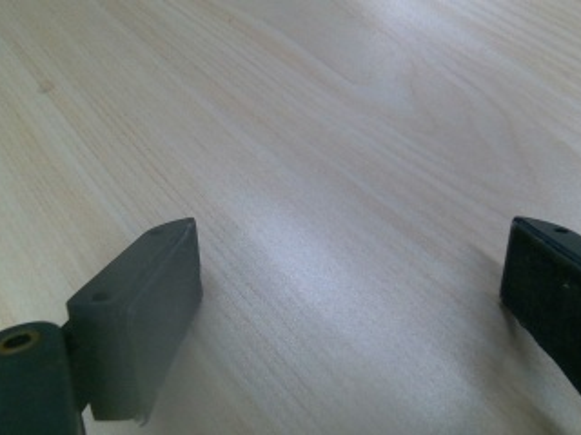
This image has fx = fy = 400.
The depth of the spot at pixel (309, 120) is 5.2 inches.
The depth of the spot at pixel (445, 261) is 4.1 inches.
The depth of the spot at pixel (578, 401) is 3.4 inches.
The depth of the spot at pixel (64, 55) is 6.1 inches.
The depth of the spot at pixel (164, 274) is 2.9 inches.
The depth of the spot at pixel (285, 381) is 3.6 inches.
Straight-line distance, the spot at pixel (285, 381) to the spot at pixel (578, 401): 2.6 inches.
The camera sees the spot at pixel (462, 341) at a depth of 3.7 inches.
